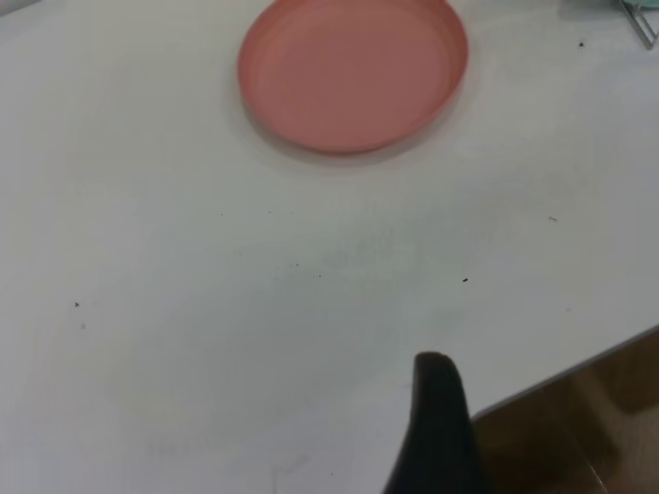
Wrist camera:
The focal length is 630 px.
Question: distance camera the plate seen at (353, 73)
Reply in plain English. Write "can't see it" for anything that's not in the picture.
Answer: The plate seen at (353, 73) is at a depth of 22.0 in.

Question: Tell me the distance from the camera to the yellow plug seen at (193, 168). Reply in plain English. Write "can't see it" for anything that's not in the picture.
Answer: can't see it

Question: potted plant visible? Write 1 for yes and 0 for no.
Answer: 0

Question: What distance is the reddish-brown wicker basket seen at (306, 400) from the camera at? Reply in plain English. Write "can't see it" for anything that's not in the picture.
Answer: can't see it

